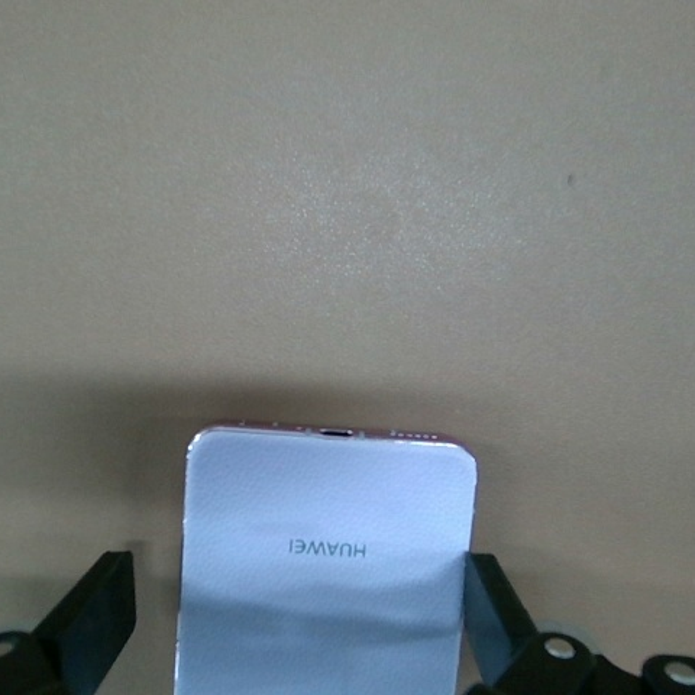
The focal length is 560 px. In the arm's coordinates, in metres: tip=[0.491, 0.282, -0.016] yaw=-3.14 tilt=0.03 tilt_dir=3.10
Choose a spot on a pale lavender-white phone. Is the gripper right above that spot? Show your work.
Pale lavender-white phone: at (332, 507)
Spot straight below the gripper: (299, 565)
Error right in the image ≈ 0.010 m
Error up in the image ≈ 0.025 m
Image right, in the arm's axes = (cos(yaw), sin(yaw)) = (cos(-3.14), sin(-3.14)) = (-1.000, -0.002)
Image up, in the arm's axes = (-sin(yaw), cos(yaw)) = (0.002, -1.000)
Move = error right · image right + error up · image up = 0.010 · (-1.000, -0.002) + 0.025 · (0.002, -1.000) = (-0.010, -0.025) m
Goal = tip + move = (0.491, 0.282) + (-0.010, -0.025) = (0.481, 0.257) m
Distance to move = √((-0.010)² + (-0.025)²) = 0.027 m
Lined up (within 0.02 m)? 0.027 ≥ 0.02, so no
